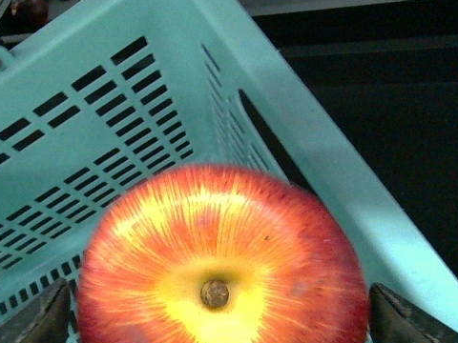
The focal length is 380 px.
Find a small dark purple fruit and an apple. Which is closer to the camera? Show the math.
Small dark purple fruit: pixel (29, 10), depth ≈ 88.0 cm
Apple: pixel (262, 252), depth ≈ 8.3 cm
Depths: 8.3 < 88.0
Answer: apple
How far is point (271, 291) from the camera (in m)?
0.08
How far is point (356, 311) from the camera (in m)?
0.08
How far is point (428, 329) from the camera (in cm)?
7.7
